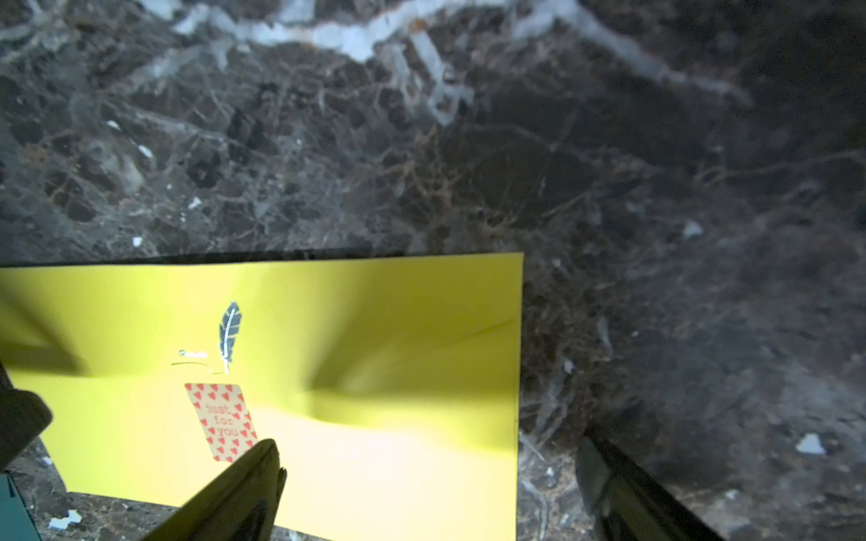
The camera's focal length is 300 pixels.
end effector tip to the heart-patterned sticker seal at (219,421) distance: 8.7 cm.
